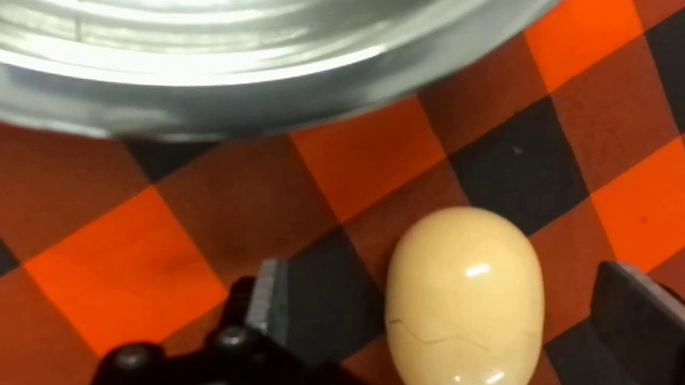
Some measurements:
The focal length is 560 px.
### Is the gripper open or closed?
The gripper is open.

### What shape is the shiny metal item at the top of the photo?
The part of it in view has a rounded, curved edge.

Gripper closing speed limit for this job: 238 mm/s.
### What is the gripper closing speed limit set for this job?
The gripper closing speed limit is 238 mm/s.

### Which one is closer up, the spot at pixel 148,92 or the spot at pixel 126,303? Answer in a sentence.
Looking at the spot at pixel 148,92 and the spot at pixel 126,303, the camera sits closer to the spot at pixel 148,92.

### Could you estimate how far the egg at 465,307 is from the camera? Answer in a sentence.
The distance between the lens and the egg at 465,307 is 143mm.

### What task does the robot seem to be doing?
It seems to be reaching to pick something up from the cloth, or to have just put it down.

